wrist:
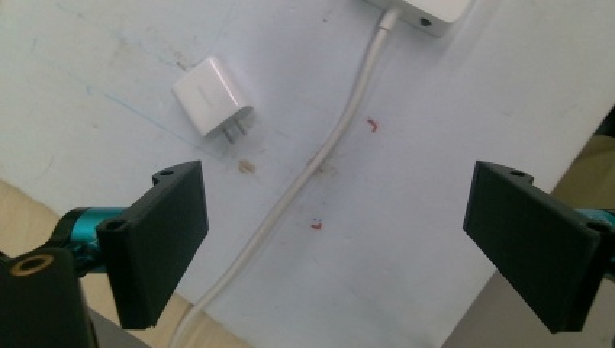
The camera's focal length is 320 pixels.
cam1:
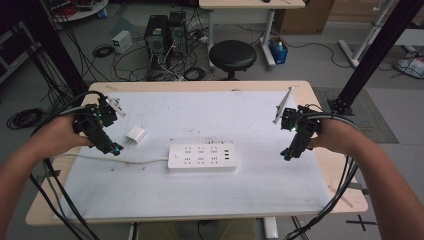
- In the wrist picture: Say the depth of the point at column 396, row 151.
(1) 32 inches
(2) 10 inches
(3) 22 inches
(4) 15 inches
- (2) 10 inches
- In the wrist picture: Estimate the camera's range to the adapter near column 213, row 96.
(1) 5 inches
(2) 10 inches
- (2) 10 inches
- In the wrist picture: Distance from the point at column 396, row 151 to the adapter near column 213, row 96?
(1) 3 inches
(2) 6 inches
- (2) 6 inches
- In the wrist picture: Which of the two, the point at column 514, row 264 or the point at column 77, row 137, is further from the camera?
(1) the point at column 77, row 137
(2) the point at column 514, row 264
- (1) the point at column 77, row 137
